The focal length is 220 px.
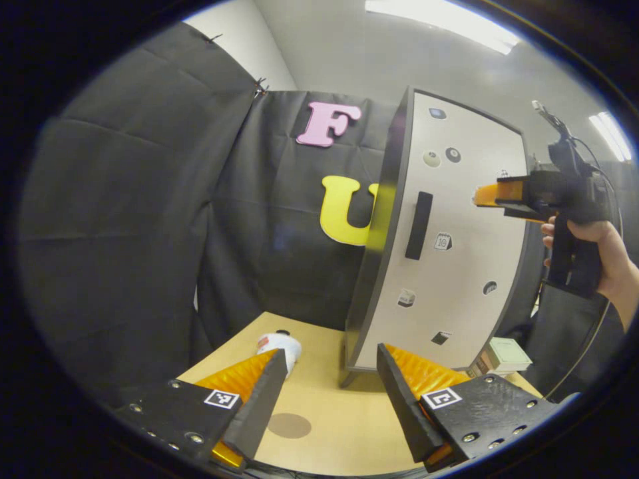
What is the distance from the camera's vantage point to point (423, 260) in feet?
1.299

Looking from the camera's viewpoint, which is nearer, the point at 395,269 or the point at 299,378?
the point at 395,269

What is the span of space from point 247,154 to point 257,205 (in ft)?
0.968

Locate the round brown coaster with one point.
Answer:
(289, 425)

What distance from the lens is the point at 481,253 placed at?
379 millimetres

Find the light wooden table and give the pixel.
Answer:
(339, 426)

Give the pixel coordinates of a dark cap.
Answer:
(283, 332)

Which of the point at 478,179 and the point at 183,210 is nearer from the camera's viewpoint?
the point at 478,179

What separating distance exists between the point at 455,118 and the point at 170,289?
1163mm

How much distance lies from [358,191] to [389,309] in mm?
592

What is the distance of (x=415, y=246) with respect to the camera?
395 mm

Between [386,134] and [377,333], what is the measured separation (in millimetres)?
958

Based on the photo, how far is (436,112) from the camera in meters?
0.364

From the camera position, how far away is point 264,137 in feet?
2.941

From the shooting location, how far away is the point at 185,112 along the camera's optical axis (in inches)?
23.71

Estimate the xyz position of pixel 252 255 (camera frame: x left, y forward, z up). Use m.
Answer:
(0.284, 0.868, -0.078)

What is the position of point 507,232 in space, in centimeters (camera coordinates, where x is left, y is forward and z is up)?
(-45.3, 36.6, 2.1)

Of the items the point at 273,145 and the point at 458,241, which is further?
the point at 273,145

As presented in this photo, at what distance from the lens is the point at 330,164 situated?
2.883 ft

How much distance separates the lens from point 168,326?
679 mm
